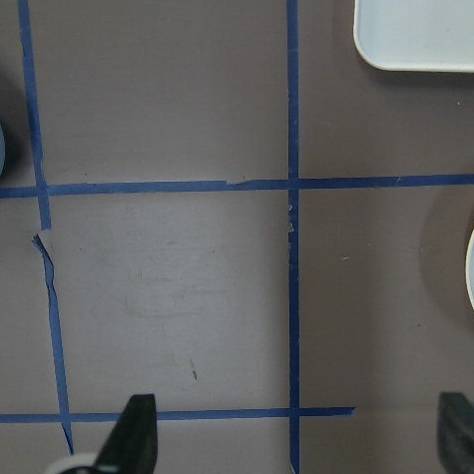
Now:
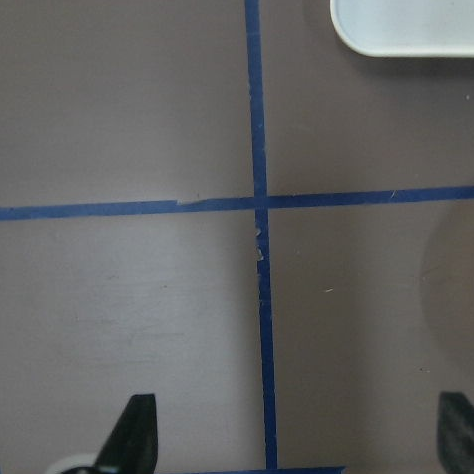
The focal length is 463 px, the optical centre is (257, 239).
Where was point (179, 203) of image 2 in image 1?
[228, 183]
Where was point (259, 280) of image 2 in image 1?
[290, 248]
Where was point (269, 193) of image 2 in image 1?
[300, 176]
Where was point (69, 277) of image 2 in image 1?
[137, 242]
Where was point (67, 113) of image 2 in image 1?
[143, 109]
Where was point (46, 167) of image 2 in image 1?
[124, 152]
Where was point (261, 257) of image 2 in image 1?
[292, 229]
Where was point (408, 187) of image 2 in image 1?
[410, 174]
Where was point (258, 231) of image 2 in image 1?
[290, 207]
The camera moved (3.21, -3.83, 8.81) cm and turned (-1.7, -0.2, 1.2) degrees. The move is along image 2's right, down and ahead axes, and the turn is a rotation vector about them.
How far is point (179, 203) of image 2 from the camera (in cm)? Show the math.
In image 1: (228, 183)
Lens distortion: small
Corrected for the turn = (228, 183) rotated by (1.7, 0.2, -1.2) degrees = (228, 170)
Disparity in x = 228 - 179 = 49 px
Pixels from centre = 228 - 257 = -29 px
Depth = (focal length * move right - pixels from centre * move ahead) / disparity = (463 * 3.21 - (-29) * 8.81) / 49 = (1486.23 - (-255.49)) / 49 = 1741.72 / 49 = 35.5 cm
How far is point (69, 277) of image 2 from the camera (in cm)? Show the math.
In image 1: (137, 242)
Lens distortion: small
Corrected for the turn = (137, 242) rotated by (1.7, 0.2, -1.2) degrees = (139, 231)
Disparity in x = 139 - 69 = 70 px
Pixels from centre = 139 - 257 = -118 px
Depth = (focal length * move right - pixels from centre * move ahead) / disparity = (463 * 3.21 - (-118) * 8.81) / 70 = (1486.23 - (-1039.58)) / 70 = 2525.81 / 70 = 36.1 cm
